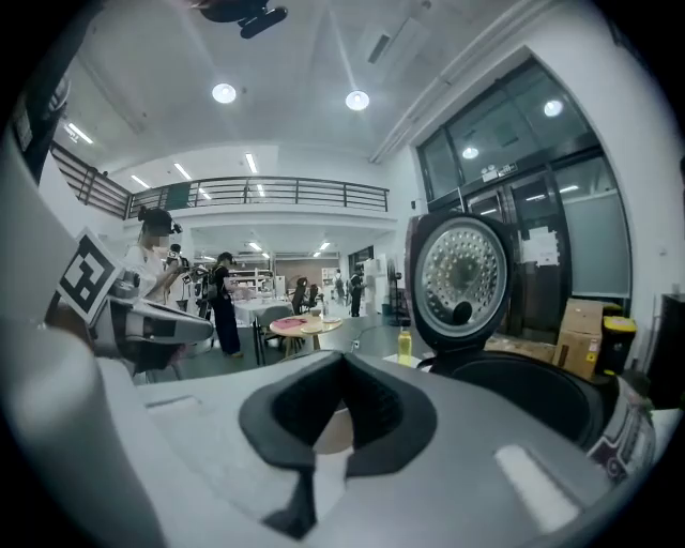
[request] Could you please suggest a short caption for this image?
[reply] Wrist-camera view beside an open cooker
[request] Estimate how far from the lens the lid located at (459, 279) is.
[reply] ~11 inches
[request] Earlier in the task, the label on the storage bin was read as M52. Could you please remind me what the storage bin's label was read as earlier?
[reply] The storage bin's label was read as M52.
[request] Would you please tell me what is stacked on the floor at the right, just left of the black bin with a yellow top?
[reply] Those are brown cardboard boxes.
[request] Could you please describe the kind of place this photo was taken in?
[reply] It is a large indoor workspace with white walls, ceiling lights and a railed upper level.
